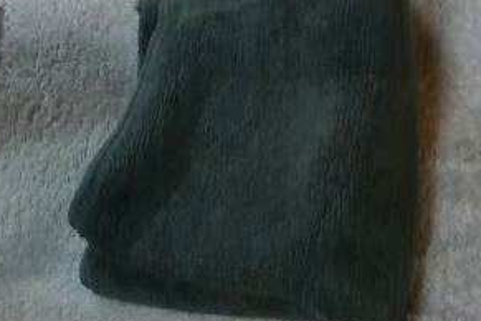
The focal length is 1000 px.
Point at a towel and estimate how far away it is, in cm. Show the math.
Location: (252, 189)
Edges: (136, 91), (415, 122)
Apparent size = sqrt((415 - 136)^2 + (122 - 91)^2) = 281 px
Real size ≈ 10.4 cm
Depth = focal length * real size / apparent size = 1000 * 10.4 / 281 = 37.0 cm
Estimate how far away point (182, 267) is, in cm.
36.0
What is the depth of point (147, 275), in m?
0.369
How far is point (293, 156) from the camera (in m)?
0.340
